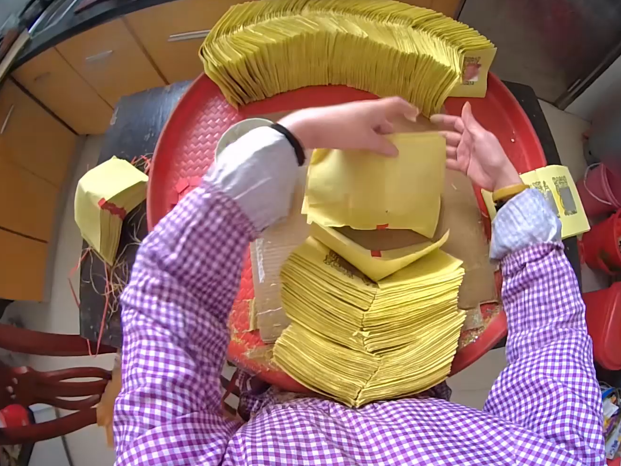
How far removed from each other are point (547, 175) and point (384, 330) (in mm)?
415

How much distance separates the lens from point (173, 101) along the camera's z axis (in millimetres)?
576

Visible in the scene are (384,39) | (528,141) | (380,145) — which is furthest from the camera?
(528,141)

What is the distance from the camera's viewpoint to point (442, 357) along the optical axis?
0.935ft

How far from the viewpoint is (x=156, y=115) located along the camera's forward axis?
0.573 meters

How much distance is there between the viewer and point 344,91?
52.8 centimetres

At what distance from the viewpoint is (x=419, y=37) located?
15.69 inches

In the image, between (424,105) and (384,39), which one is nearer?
(384,39)

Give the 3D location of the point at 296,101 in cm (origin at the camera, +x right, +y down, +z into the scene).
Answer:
(-3.4, -25.6, 53.1)

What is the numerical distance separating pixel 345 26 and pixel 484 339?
586 millimetres

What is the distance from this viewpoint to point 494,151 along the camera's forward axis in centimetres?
31.4

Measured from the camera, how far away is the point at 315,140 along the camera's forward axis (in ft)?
0.940

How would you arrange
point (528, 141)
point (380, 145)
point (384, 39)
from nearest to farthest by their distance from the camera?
point (380, 145) → point (384, 39) → point (528, 141)

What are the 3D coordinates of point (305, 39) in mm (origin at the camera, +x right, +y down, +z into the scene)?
(-18, -329, 423)

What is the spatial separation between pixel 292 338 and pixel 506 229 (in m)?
0.303

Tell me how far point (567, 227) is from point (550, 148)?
23.4 cm

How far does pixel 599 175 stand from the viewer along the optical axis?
3.014 feet

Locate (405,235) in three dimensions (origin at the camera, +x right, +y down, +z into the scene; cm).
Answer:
(14.7, 0.5, 44.0)

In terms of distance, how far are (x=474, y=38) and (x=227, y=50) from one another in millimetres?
461

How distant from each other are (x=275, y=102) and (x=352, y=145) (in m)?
0.309

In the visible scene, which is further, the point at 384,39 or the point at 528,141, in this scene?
the point at 528,141

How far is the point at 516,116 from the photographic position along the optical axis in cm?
46.3
